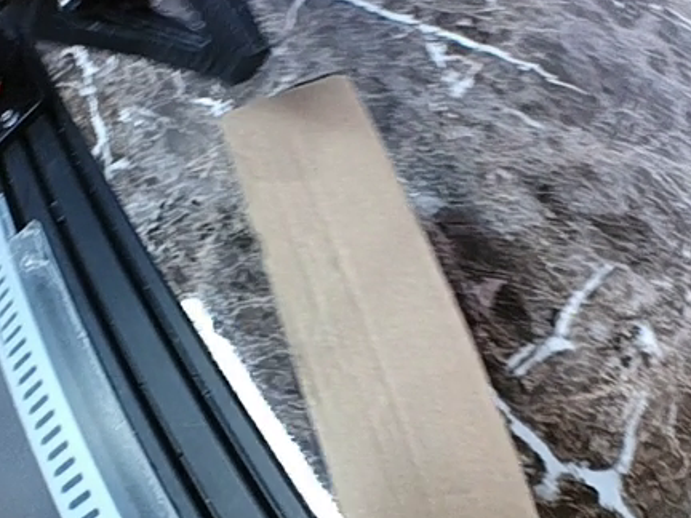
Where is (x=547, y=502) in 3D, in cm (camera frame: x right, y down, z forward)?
(8.9, 10.2, 20.9)

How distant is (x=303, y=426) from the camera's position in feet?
0.802

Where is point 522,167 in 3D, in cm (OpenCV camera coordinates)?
(9.0, -4.6, 26.6)

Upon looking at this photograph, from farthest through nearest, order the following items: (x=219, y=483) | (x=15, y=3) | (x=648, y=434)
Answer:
(x=219, y=483), (x=648, y=434), (x=15, y=3)

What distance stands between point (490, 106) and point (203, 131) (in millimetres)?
169

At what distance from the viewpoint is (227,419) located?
25.3 cm

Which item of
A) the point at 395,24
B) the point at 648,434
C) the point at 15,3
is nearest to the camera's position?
the point at 15,3

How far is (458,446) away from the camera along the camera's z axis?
0.460 feet

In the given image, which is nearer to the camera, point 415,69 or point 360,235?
point 360,235

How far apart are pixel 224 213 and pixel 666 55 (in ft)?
0.893

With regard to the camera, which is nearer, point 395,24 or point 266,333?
point 266,333

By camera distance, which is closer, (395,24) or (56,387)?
(56,387)

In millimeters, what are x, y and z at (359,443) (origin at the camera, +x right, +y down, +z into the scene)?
(5, 51, 146)

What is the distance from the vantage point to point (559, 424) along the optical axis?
0.722ft

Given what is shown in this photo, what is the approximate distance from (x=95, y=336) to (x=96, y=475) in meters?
0.080

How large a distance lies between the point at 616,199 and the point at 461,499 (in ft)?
0.588

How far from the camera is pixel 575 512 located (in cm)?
20.5

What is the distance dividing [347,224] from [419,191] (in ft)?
0.363

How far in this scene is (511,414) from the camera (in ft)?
0.742

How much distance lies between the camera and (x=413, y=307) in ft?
0.518

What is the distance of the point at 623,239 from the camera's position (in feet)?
0.791

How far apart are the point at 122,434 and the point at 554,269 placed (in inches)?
9.12

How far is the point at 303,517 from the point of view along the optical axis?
0.229 meters
